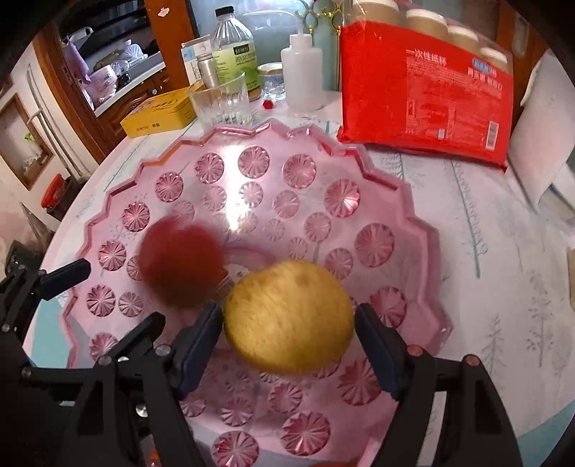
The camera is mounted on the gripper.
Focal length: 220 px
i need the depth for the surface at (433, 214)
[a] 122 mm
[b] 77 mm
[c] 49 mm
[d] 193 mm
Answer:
d
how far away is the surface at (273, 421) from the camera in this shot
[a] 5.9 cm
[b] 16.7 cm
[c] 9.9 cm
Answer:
c
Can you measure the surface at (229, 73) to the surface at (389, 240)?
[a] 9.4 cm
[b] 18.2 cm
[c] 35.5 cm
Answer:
c
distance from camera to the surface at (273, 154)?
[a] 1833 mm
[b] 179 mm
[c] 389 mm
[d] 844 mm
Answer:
b
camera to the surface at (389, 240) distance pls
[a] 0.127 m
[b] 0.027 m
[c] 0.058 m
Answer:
a
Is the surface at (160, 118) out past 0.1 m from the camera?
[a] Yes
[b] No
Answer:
a
